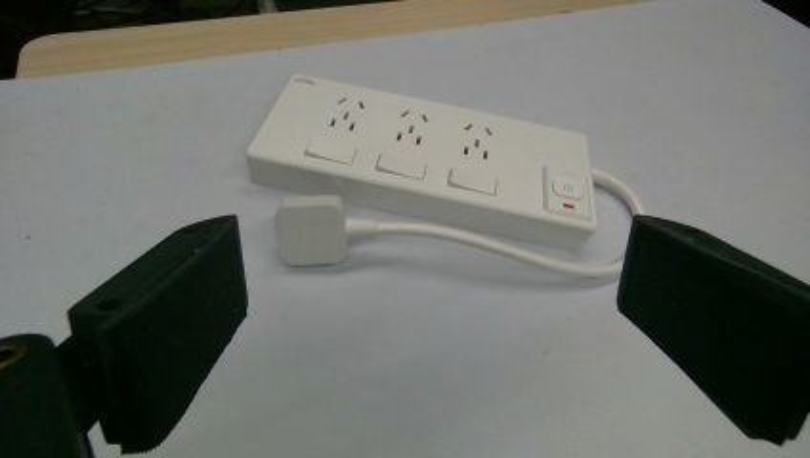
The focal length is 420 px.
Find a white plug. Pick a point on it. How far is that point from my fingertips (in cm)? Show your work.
Where the fingertips would meet: at (440, 256), depth ≈ 11.4 cm
White plug: at (310, 229), depth ≈ 21.7 cm
Forward = object depth − fingertip depth = 21.7 − 11.4 = 10.3 cm
Right of the fingertips ≈ -5.9 cm
Down from the fingertips ≈ -0.7 cm
Total distance = √(forward² + right² + down²) = √(10.3² + (-5.9)² + (-0.7)²) = 11.9 cm
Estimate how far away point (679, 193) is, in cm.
29.7
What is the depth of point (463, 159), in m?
0.263
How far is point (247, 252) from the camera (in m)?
0.235
